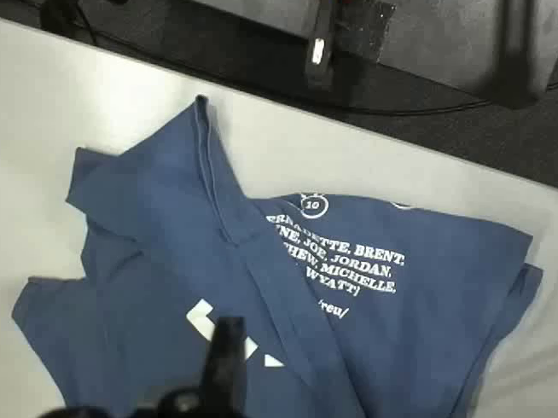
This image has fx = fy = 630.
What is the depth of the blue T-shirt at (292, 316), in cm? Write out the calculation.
Real span: about 41.5 cm
Edges: (88, 230), (471, 392)
Span in the image = sqrt((471 - 88)^2 + (392 - 230)^2) = 416 px
Depth = focal length * real span / span in the image = 630 * 41.5 / 416 = 62.8 cm
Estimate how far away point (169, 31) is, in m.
1.294
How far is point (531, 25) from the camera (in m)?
0.510
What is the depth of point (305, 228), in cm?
59.1
